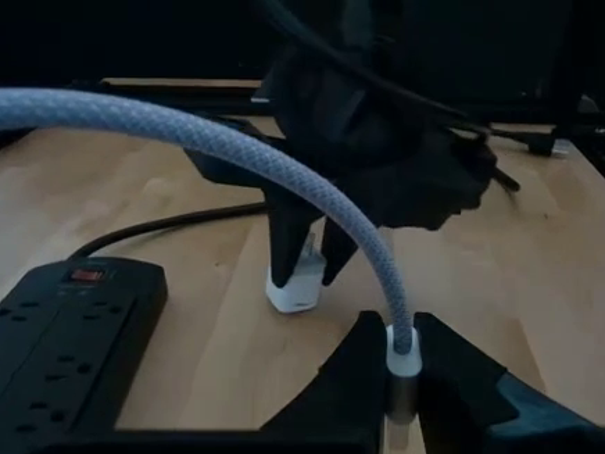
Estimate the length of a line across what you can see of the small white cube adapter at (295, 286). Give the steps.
Actual span ≈ 5.0 cm
Endpoints: (274, 308), (323, 259)
Span in pixels = √((323 − 274)² + (308 − 259)²) = 69 px
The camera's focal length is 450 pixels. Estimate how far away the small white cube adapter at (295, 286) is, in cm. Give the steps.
Depth = focal length × actual span / span in pixels = 450 × 5.0 / 69 = 32.6 cm
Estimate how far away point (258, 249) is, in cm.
38.6
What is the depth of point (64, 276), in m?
0.302
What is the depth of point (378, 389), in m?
0.068
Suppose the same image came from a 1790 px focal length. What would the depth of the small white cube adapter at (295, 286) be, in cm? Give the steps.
Depth = focal length × actual span / span in pixels = 1790 × 5.0 / 69 = 129.7 cm
